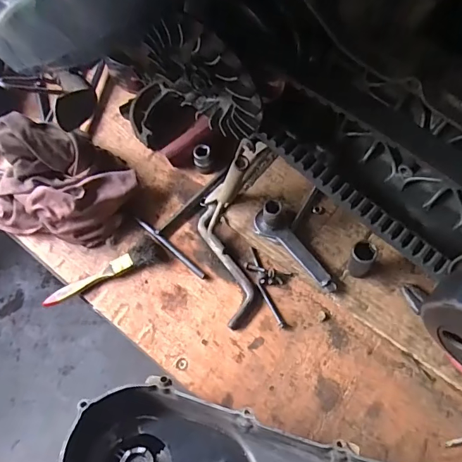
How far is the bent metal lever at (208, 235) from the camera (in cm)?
59.4
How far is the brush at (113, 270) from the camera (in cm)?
57.3
